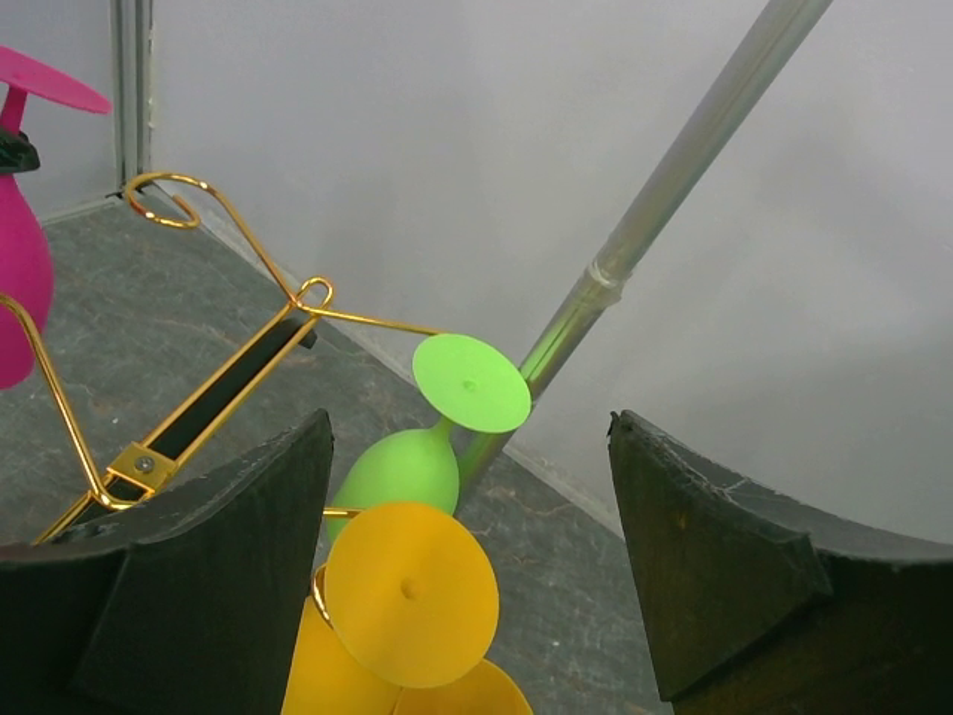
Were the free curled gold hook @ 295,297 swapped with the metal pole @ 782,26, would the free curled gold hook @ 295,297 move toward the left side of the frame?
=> No
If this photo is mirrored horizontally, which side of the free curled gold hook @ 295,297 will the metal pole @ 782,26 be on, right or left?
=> Left
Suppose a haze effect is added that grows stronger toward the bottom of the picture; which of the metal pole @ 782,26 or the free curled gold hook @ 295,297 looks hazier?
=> The free curled gold hook
